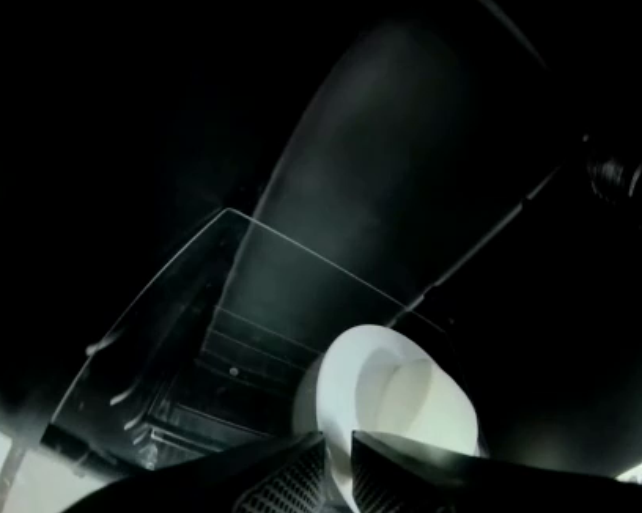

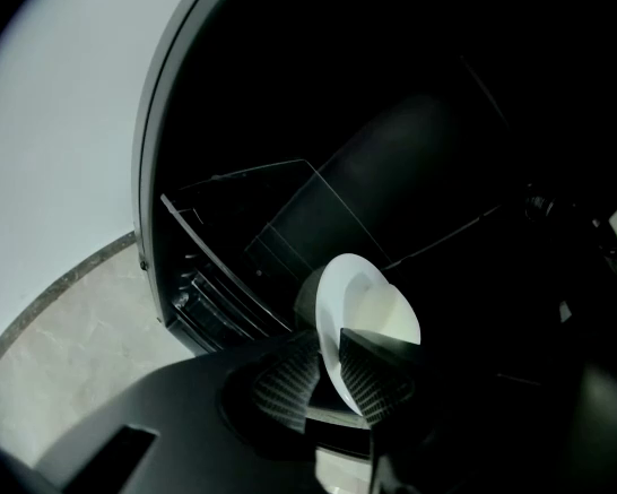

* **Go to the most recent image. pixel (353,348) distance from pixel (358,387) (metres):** 0.024
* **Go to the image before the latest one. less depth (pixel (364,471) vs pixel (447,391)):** pixel (364,471)
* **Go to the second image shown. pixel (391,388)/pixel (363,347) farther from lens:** pixel (363,347)
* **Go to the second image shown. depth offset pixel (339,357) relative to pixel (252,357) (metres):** 0.040
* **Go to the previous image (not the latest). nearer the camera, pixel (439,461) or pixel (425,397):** pixel (439,461)
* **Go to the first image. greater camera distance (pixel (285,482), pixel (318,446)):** pixel (318,446)
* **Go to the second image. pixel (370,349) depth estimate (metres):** 0.069
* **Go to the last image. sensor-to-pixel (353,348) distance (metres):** 0.084
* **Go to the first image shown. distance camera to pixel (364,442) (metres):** 0.074
